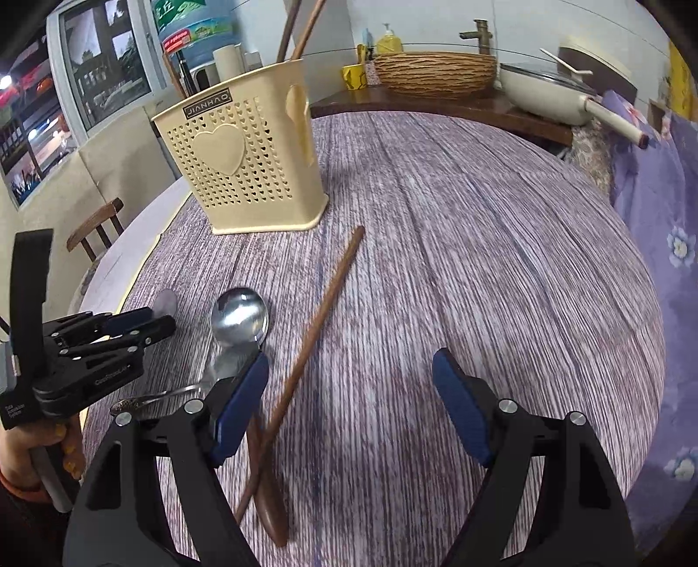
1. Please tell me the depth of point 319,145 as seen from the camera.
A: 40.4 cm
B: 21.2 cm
A
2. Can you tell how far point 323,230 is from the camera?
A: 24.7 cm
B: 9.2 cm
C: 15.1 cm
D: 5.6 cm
A
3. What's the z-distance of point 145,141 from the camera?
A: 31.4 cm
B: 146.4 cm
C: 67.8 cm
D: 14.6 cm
C
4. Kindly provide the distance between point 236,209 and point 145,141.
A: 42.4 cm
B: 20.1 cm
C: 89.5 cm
C
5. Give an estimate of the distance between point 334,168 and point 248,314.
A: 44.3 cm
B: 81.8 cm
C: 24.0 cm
C
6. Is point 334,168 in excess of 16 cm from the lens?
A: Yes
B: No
A
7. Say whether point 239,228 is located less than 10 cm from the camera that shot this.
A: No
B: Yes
A
